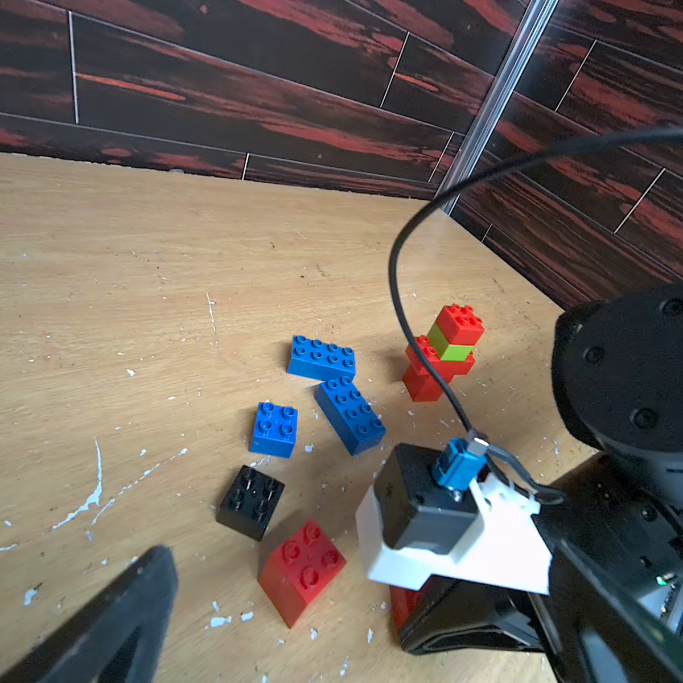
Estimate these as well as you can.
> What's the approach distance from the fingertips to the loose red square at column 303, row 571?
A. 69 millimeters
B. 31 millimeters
A
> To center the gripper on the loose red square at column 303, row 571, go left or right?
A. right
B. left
B
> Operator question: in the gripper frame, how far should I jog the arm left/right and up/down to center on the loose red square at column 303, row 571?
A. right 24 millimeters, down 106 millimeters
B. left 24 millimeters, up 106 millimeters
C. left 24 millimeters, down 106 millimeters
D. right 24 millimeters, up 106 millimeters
C
